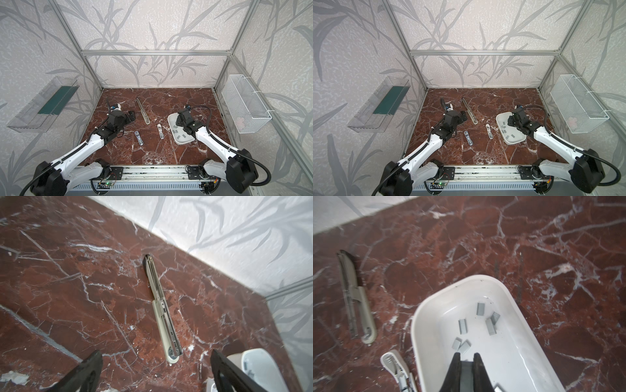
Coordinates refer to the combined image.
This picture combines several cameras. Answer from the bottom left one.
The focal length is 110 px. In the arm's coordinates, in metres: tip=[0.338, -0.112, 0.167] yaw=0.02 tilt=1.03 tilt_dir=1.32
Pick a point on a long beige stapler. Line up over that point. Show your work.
Long beige stapler: pixel (162, 311)
Spot straight below the gripper: (122, 358)
Error right in the picture ≈ 0.083 m
Error up in the picture ≈ 0.097 m
Picture right, in the arm's axes = (cos(yaw), sin(yaw)) = (cos(0.02), sin(0.02)) = (1.000, 0.020)
Picture up, in the arm's axes = (-sin(yaw), cos(yaw)) = (-0.020, 1.000)
Move = error right · picture right + error up · picture up = 0.083 · (1.000, 0.020) + 0.097 · (-0.020, 1.000) = (0.081, 0.099) m
Target = tip + move = (0.338, -0.112) + (0.081, 0.099) = (0.419, -0.013) m
Length of the move = √(0.081² + 0.099²) = 0.128 m
Lined up before moving (within 0.02 m)? 0.128 ≥ 0.02, so no
